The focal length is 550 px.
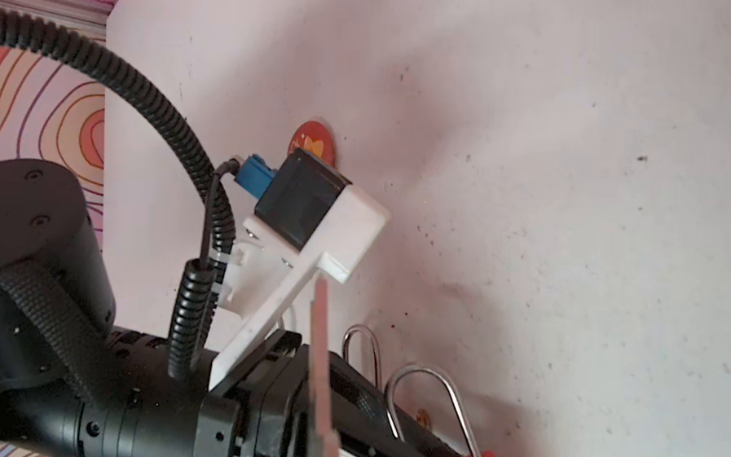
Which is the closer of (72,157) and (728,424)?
(728,424)

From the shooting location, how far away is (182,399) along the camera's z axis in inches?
8.12

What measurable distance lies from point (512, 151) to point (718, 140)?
0.246ft

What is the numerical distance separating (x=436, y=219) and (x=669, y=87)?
0.11 meters

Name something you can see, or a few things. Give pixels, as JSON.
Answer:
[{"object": "key", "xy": [325, 388]}]

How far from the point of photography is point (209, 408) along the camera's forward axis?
7.10 inches

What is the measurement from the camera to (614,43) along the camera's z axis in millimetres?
209

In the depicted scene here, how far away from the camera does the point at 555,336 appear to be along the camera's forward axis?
0.737 ft

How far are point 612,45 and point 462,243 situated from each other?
0.322 feet

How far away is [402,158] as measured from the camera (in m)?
0.29

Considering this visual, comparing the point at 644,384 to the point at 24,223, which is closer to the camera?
the point at 24,223

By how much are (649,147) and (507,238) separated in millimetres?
64

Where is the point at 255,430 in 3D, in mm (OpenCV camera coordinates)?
(-39, 65, 189)

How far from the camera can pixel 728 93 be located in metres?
0.18

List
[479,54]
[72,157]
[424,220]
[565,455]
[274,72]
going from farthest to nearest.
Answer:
[72,157] → [274,72] → [424,220] → [479,54] → [565,455]

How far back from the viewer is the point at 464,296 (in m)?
0.26

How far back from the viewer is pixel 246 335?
20.5 cm

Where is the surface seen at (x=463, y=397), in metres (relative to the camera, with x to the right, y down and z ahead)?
(0.042, 0.072, 0.259)
